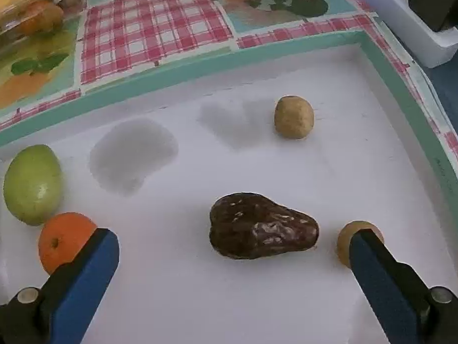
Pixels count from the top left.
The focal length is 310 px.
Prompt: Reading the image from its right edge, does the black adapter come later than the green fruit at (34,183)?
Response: no

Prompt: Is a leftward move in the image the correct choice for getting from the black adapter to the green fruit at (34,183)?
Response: yes

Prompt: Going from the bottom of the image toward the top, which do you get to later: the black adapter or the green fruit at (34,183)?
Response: the black adapter

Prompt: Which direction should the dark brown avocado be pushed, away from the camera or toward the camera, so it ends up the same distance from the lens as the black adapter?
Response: away from the camera

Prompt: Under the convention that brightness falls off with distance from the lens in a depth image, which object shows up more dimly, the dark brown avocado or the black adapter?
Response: the black adapter

